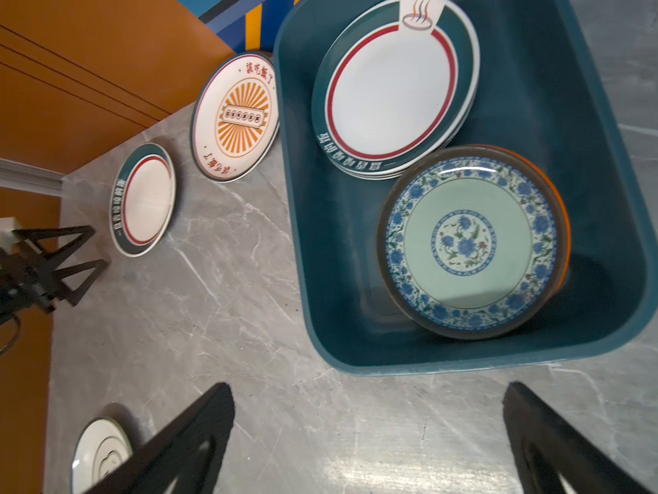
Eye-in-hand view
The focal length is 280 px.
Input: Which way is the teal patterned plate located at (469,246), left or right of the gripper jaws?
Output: right
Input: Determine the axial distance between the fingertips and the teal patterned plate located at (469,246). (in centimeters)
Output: 15.1 centimeters
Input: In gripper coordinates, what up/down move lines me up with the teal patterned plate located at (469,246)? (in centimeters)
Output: down: 2.8 centimeters
